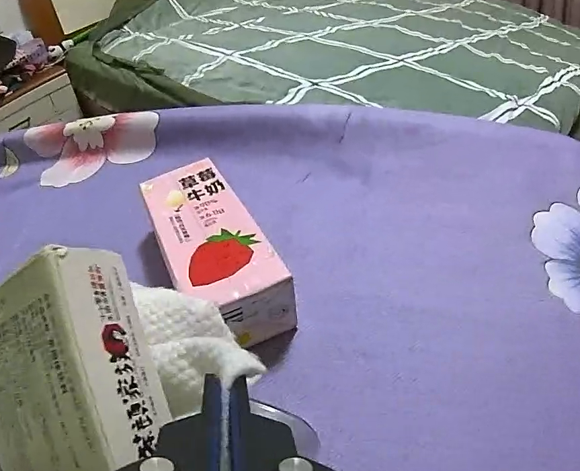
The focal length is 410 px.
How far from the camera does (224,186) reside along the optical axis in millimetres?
234

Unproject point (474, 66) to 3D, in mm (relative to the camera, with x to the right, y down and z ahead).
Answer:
(473, -430, 906)

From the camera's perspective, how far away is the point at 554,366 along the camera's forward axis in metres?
0.176

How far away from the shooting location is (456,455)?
0.495 ft

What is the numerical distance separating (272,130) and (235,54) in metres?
0.851

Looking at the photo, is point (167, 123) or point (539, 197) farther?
point (167, 123)

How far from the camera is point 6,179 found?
353mm

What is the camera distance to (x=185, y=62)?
106.2 centimetres

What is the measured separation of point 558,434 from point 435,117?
246 mm

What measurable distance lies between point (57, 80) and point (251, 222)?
1.770 metres

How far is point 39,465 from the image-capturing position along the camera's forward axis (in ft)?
0.318

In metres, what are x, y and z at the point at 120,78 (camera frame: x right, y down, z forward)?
(-0.536, -0.538, 1.220)

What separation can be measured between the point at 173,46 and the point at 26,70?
0.865 m

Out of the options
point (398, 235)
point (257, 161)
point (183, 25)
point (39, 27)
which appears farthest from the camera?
point (39, 27)

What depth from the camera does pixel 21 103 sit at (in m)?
1.435

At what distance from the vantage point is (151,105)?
1.116 metres

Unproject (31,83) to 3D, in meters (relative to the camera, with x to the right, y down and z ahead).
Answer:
(-1.091, -0.713, 1.475)

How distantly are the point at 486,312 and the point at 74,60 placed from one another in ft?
6.138

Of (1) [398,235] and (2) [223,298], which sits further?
(1) [398,235]

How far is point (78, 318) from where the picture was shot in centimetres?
9.9

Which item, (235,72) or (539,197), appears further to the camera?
(235,72)

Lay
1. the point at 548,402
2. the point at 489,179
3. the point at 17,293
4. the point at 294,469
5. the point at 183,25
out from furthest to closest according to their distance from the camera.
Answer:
the point at 183,25 > the point at 489,179 > the point at 548,402 > the point at 17,293 > the point at 294,469

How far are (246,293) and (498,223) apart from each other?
0.177 metres
